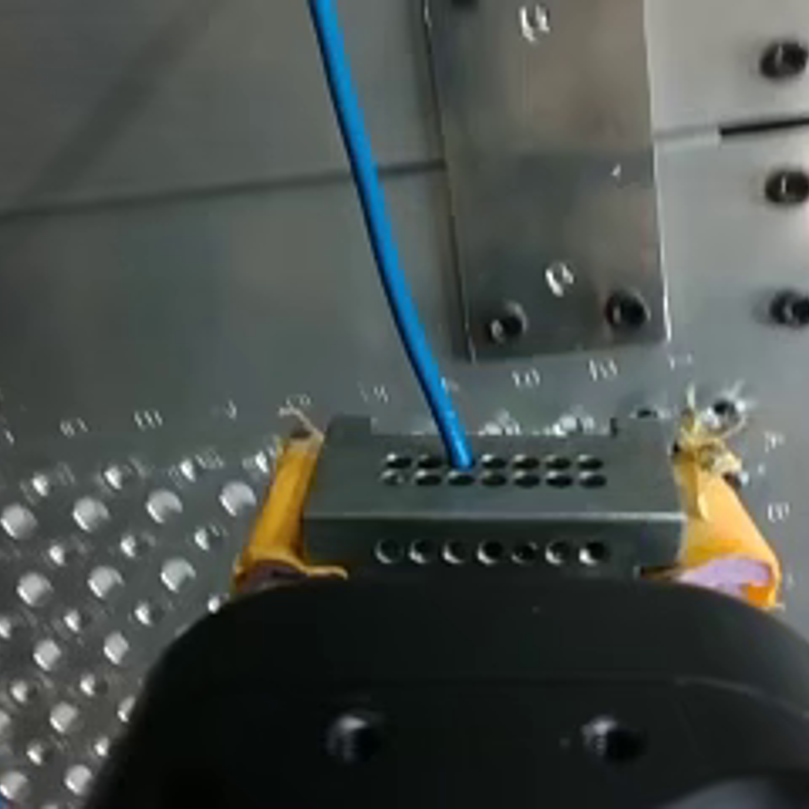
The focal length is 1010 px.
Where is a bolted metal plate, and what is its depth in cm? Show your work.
Location: (537, 62)
Endpoints: (451, 181), (653, 165)
Size in pixels = √((653 - 451)² + (181 - 165)²) = 203 px
Physical size ≈ 4.9 cm
Distance = focal length · physical size / size in pixels = 1010 · 4.9 / 203 = 24.4 cm
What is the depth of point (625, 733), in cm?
7.4
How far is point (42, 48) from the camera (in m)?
0.245
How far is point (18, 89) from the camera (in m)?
0.248
